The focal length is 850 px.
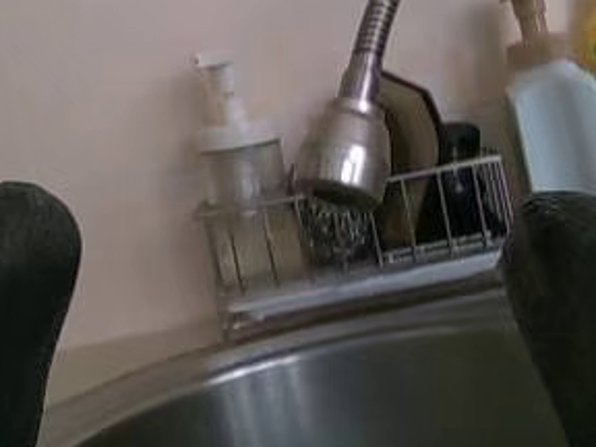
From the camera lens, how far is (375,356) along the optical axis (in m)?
0.52

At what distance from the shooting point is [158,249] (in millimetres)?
613

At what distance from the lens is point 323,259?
0.56 metres

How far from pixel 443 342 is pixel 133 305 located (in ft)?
0.75

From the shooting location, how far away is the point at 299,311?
0.55 metres

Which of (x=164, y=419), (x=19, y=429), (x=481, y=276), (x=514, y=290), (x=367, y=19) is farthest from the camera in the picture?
(x=481, y=276)

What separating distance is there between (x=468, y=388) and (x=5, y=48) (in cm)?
38.9

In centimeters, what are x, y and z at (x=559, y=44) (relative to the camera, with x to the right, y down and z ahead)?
(16.9, -11.6, 55.2)

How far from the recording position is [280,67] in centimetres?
59.8

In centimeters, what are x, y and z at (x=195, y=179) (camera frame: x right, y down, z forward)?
(-7.4, -3.2, 60.7)

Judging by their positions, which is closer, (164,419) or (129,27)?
(164,419)

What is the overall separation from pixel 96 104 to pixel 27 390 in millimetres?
535

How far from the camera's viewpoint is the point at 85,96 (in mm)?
597

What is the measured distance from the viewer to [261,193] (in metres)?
0.56

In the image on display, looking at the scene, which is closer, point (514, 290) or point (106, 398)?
point (514, 290)

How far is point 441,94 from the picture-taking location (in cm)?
60.2

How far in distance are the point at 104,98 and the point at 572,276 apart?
543 millimetres

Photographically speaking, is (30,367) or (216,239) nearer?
(30,367)

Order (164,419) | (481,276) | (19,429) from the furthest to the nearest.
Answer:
1. (481,276)
2. (164,419)
3. (19,429)

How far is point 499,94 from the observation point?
0.59 meters

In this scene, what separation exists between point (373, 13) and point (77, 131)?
0.29 meters

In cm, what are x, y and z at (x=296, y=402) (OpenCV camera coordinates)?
(-0.2, 10.5, 51.7)

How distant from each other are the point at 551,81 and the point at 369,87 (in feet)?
0.69
